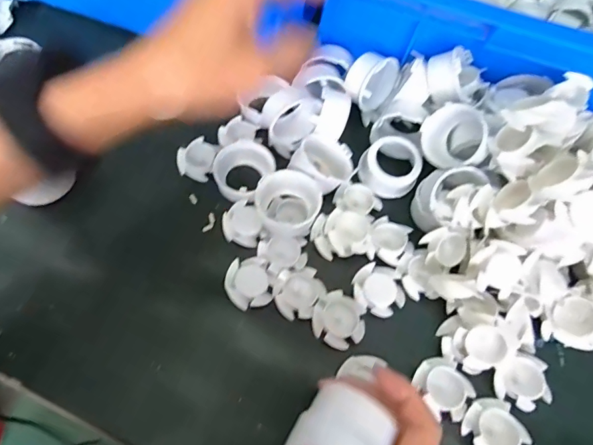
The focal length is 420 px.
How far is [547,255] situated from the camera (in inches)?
13.32

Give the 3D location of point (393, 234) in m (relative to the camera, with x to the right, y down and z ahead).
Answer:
(0.083, 0.009, 0.374)

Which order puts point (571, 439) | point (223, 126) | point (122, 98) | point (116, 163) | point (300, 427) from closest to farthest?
point (122, 98)
point (300, 427)
point (116, 163)
point (223, 126)
point (571, 439)

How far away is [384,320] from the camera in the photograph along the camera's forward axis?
356 millimetres

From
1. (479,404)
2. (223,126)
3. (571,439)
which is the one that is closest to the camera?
(479,404)

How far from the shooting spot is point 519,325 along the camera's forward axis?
0.333 m

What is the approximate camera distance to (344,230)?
36.0cm

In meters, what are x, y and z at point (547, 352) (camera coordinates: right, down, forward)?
(0.199, 0.101, 0.366)

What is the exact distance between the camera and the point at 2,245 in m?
0.331

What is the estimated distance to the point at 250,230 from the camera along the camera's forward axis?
0.360 meters

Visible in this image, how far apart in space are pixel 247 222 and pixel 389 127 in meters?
0.176

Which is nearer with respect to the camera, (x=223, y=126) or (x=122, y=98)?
(x=122, y=98)

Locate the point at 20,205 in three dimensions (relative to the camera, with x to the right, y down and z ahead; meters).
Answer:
(-0.241, -0.015, 0.346)

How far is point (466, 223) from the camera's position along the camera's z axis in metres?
0.339

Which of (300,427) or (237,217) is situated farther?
(237,217)

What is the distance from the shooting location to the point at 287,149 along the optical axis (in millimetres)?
390

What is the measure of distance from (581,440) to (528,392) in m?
0.184

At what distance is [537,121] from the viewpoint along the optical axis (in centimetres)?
31.3

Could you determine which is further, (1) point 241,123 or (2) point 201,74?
(1) point 241,123

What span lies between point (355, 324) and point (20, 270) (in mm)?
269

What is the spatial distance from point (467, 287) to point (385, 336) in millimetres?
73

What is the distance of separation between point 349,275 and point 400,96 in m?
0.171

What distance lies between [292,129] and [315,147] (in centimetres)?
3.3
